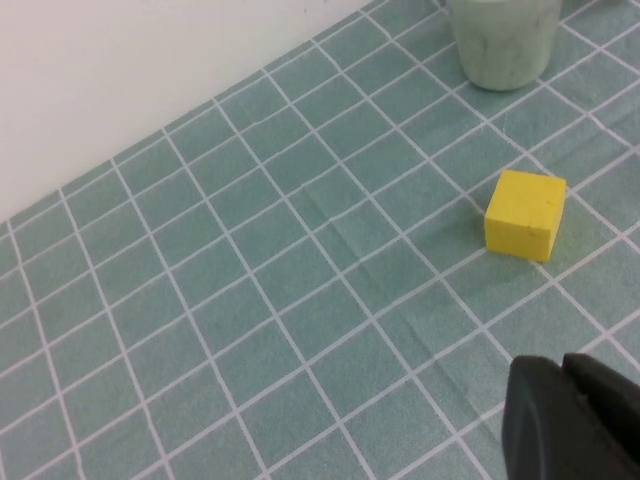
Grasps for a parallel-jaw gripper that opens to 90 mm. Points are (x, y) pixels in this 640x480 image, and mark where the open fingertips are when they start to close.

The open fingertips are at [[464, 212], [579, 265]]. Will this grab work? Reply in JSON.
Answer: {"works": true}

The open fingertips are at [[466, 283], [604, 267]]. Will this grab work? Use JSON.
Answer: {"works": false, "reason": "slips"}

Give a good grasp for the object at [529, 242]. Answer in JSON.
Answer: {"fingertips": [[477, 216], [576, 237]]}

